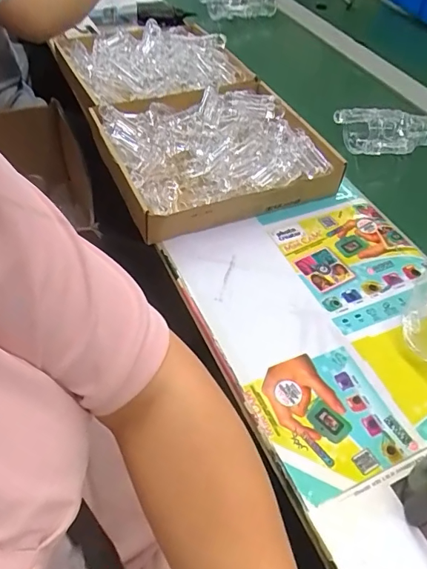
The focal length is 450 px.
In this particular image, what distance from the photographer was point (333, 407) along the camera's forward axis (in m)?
0.47

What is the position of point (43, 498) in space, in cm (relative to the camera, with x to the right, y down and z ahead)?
(-9.4, 11.8, 24.8)

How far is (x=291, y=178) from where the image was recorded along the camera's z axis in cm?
67.0

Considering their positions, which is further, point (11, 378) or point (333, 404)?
point (333, 404)

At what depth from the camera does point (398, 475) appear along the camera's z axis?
426mm

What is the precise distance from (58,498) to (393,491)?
12.18 inches

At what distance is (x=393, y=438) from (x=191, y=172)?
1.485ft

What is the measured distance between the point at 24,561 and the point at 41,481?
0.04 meters

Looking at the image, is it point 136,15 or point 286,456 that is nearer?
point 286,456

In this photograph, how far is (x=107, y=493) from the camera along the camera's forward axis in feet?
1.34

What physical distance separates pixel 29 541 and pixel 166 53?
33.30 inches

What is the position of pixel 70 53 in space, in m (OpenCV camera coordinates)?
(-0.273, -0.442, 0.864)

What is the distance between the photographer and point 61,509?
261mm

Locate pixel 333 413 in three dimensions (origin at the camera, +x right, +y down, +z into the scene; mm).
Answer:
(125, 134, 466)

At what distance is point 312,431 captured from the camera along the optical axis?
0.45 metres

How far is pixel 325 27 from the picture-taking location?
3.967 ft

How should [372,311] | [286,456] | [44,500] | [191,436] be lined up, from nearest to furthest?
1. [44,500]
2. [191,436]
3. [286,456]
4. [372,311]

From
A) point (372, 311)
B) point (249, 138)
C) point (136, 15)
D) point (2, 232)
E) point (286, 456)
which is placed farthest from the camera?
point (136, 15)

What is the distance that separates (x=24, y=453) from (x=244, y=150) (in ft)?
1.93

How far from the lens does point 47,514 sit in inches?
9.92

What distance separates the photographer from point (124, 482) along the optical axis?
422 mm

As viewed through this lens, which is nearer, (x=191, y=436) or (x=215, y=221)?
(x=191, y=436)

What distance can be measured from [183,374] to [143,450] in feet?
0.18
